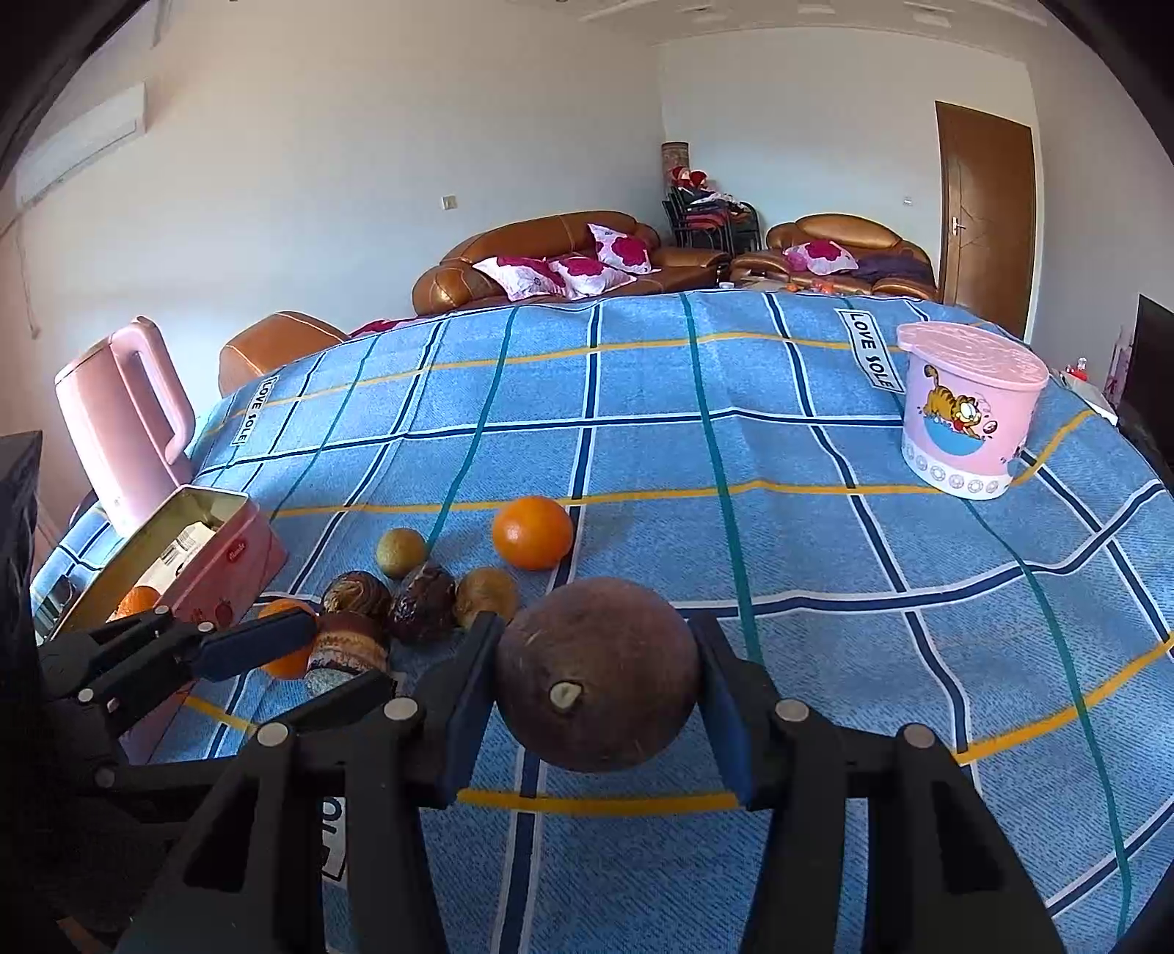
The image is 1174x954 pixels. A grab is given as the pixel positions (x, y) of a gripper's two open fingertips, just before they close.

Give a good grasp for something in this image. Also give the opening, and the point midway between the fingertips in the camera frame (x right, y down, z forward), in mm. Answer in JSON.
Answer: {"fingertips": [[475, 542], [595, 536]], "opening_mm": 59, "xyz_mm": [-28, 16, 213]}

